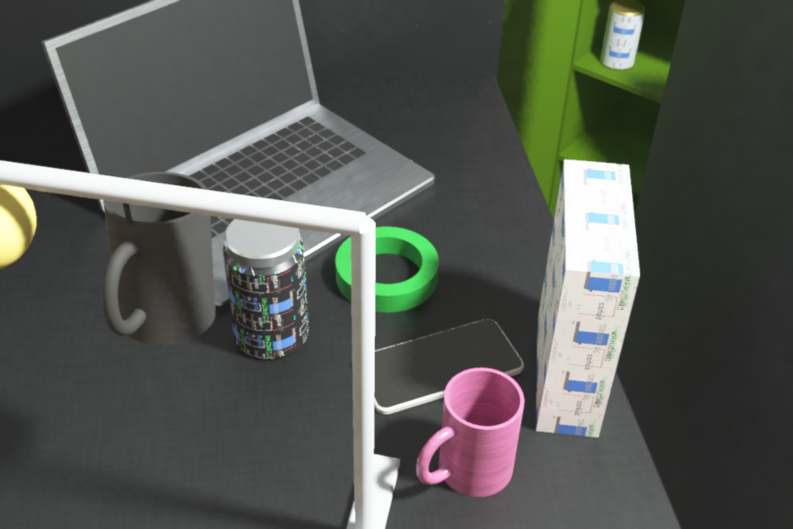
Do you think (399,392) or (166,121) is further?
(166,121)

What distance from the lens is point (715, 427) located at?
1404 mm

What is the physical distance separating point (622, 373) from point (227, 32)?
0.99 m

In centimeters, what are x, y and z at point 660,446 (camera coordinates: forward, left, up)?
(162.1, -43.7, -30.2)

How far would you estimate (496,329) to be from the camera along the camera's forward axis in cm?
99.5

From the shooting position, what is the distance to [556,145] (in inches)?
81.10

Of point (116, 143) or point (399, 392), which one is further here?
point (116, 143)

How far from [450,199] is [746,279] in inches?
16.46

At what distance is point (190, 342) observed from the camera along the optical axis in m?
0.98

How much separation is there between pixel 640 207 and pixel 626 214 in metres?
0.83

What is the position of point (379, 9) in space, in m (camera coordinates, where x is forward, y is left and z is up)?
(1.306, 0.023, 0.340)

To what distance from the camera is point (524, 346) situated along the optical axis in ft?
3.25

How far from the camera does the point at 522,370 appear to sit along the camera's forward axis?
96.5 centimetres

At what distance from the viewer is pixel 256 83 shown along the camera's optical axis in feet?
3.98

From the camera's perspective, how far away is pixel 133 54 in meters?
1.08

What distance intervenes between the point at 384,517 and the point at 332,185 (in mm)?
459
